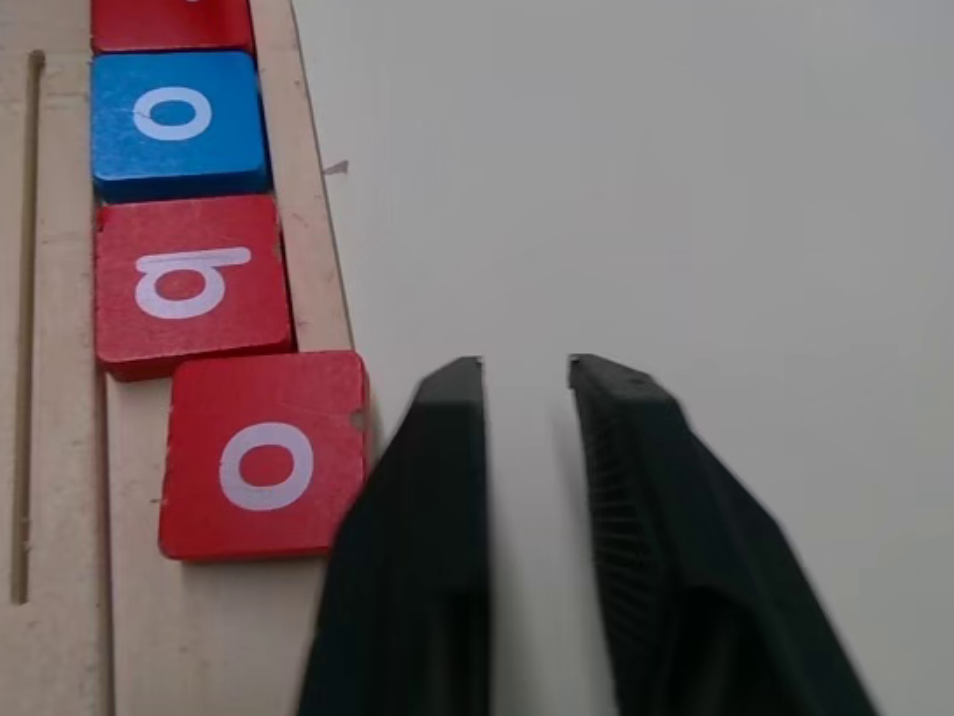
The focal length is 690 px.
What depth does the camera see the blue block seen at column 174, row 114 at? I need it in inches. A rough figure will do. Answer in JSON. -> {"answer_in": 5}
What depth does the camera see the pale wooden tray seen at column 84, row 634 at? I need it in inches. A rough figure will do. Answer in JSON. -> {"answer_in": 4}
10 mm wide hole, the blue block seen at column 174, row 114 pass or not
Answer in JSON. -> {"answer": false}
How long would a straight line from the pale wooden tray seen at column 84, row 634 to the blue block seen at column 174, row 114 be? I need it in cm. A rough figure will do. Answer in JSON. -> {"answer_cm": 9}
